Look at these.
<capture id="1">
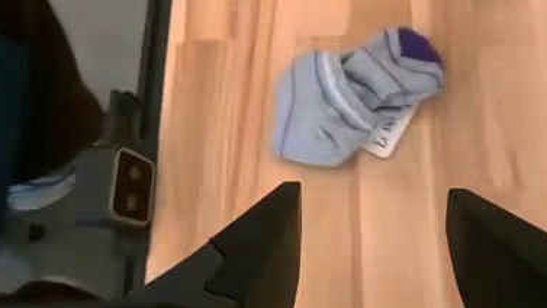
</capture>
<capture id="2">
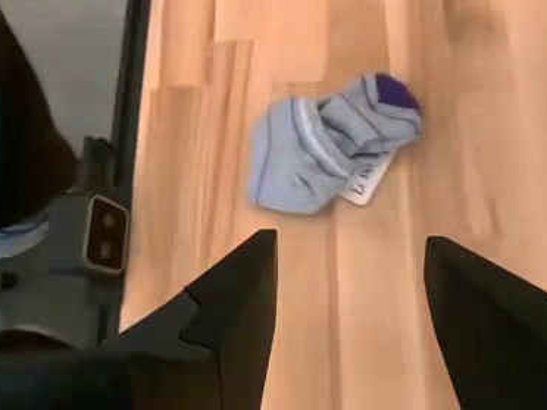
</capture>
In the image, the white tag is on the right.
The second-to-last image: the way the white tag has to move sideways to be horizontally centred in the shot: left.
